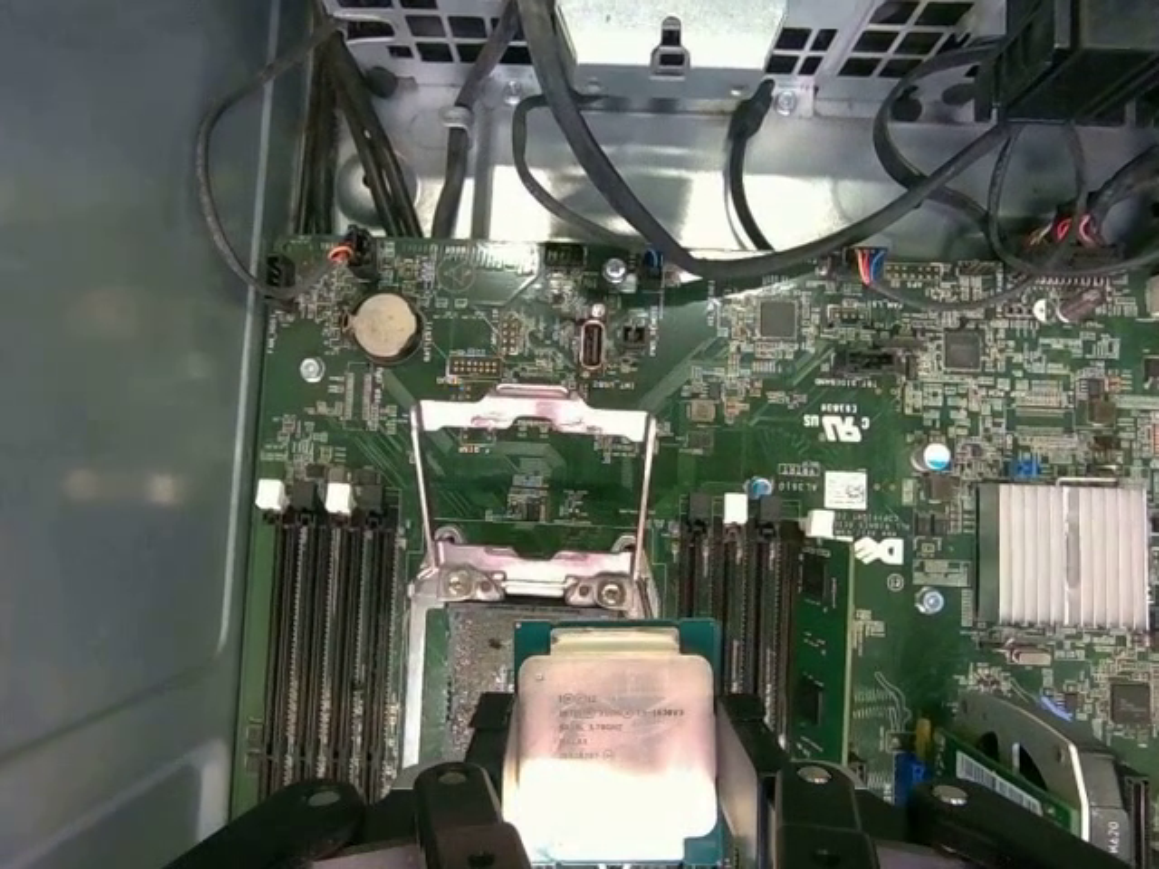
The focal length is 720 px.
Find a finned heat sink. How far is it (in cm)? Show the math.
Pixel: (1062, 551)
Edge pixels: (1063, 484), (1063, 627)
Size in pixels = 627 - 484 = 143 px
Physical size ≈ 4.1 cm
Depth = focal length * physical size / size in pixels = 720 * 4.1 / 143 = 20.6 cm
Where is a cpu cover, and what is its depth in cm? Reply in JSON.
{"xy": [529, 498], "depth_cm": 22.3}
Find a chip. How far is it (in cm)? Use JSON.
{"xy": [605, 741], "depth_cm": 15.4}
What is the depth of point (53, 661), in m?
0.146
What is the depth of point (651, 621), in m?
0.166
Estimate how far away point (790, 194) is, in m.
0.241
